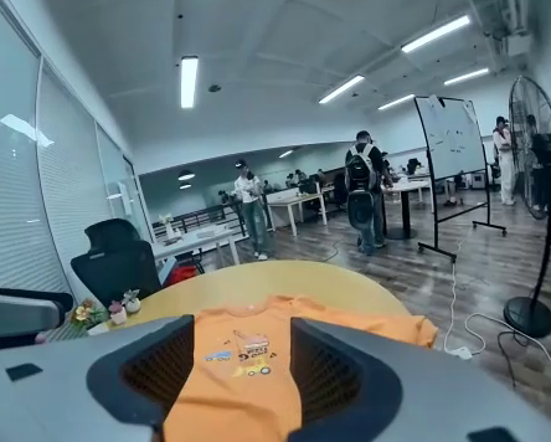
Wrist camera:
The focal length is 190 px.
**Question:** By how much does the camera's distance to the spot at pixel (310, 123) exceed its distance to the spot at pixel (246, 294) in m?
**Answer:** 4.32 m

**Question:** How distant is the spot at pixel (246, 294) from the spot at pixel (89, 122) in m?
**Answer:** 2.26 m

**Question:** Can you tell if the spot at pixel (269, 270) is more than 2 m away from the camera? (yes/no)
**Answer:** No

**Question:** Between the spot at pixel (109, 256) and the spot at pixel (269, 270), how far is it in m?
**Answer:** 0.79 m

